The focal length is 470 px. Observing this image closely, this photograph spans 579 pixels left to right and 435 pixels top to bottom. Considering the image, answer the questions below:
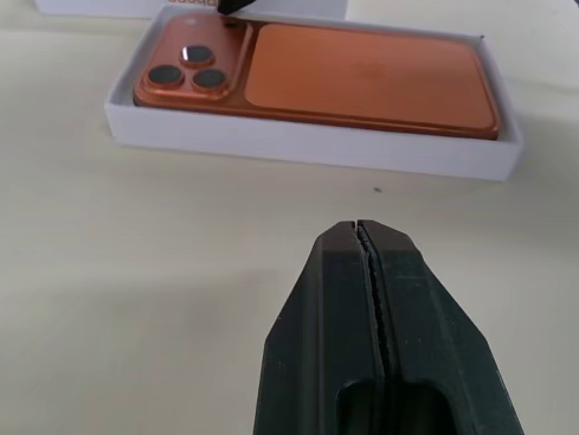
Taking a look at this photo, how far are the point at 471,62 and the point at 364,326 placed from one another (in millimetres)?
186

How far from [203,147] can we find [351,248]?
12.3cm

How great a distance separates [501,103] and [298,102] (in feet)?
0.296

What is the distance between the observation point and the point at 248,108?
0.178 meters

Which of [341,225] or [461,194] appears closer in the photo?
[341,225]

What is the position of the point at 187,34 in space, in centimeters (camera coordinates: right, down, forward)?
(-4.5, -8.1, 20.5)

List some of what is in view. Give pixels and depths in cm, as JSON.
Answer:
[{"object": "shallow white box", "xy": [313, 146], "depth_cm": 18.4}]

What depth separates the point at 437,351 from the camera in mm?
61

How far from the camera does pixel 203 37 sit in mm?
204

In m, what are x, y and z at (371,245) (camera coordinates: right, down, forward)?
(0.014, 0.005, 0.079)

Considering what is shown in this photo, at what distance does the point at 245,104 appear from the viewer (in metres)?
0.178

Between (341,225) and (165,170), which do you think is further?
(165,170)

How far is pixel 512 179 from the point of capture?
0.193 m

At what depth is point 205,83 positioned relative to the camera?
180 mm

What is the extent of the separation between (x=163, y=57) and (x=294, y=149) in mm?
67

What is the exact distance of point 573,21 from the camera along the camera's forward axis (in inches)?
11.49

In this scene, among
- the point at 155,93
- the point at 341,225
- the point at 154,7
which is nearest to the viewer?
the point at 341,225

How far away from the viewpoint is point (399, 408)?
5.9 cm
